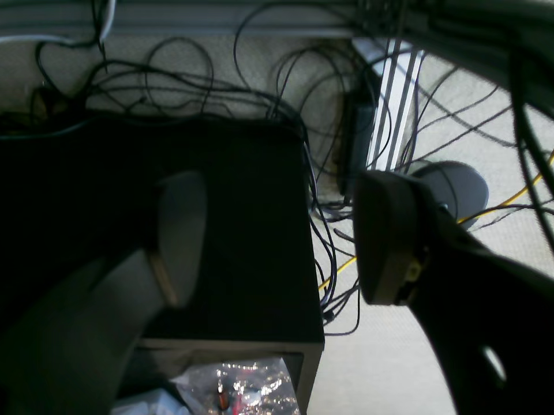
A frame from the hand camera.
The black box-shaped case seen at (235,230) or the surface at (116,63): which one is farther away from the camera? Reply in plain English.
Answer: Looks like the surface at (116,63).
How far off is the surface at (306,77) from the black box-shaped case seen at (235,230)? Reply in plain English.
Answer: About 38.2 cm.
Find the distance between the surface at (482,140) and the camera. Reply in plain English.
Answer: It's 66.0 cm away.
Which is the closer of the two, the surface at (229,159) or the surface at (306,77)? Reply in plain English.
Answer: It looks like the surface at (229,159) is nearer.
Please tell me whether the surface at (299,210) or the surface at (23,48) is farther from the camera. Reply in plain English.
Answer: The surface at (23,48), it's more distant.
